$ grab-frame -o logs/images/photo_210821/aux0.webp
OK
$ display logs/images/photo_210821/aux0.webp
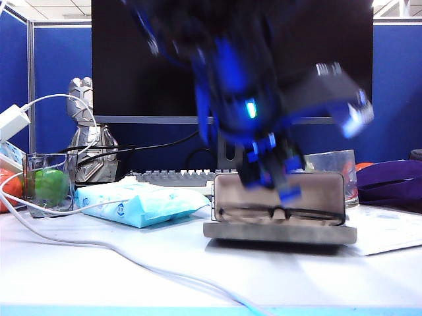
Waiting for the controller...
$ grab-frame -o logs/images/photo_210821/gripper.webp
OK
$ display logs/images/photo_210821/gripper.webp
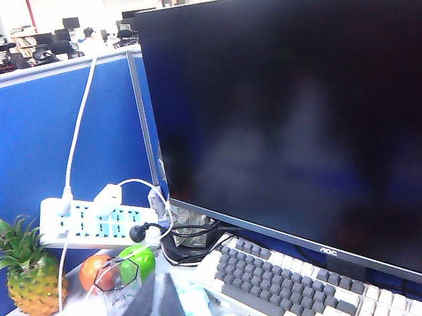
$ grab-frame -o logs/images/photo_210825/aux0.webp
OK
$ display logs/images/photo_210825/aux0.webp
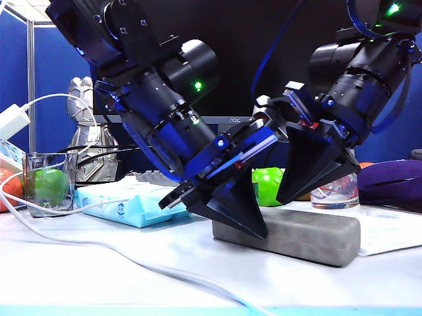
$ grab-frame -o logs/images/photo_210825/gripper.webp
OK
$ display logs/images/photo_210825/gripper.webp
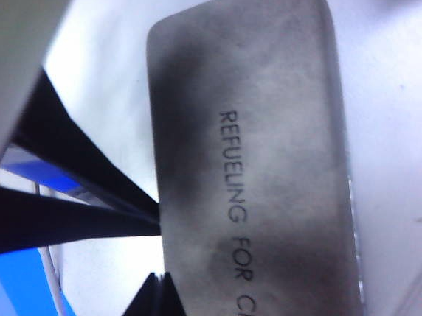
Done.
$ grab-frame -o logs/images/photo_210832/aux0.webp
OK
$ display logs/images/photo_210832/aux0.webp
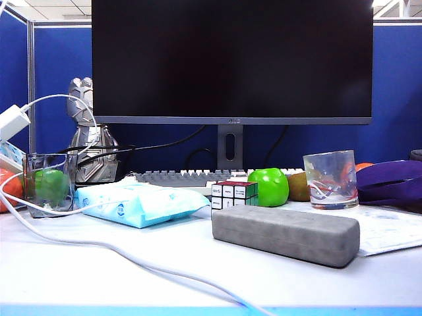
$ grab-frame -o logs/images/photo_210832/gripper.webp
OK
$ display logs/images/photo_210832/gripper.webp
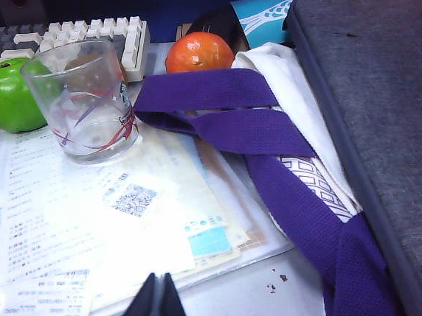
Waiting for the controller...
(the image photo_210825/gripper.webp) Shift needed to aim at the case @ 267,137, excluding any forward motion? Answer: Right 0.032 m / up 0.030 m
